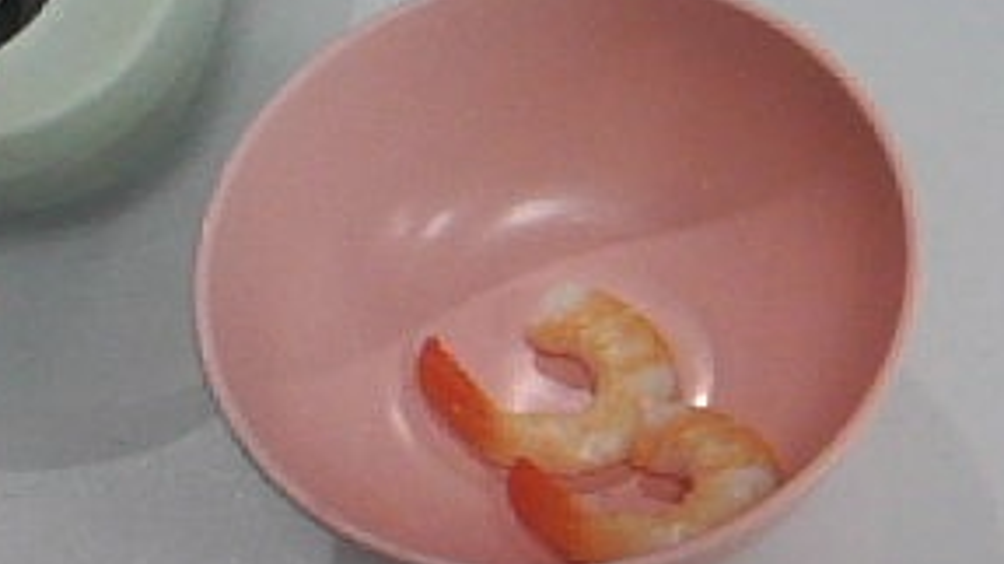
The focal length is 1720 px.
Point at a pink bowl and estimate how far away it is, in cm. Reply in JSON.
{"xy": [631, 134], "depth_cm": 37.2}
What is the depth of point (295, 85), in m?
0.338
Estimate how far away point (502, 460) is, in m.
0.351
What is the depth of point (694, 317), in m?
0.366
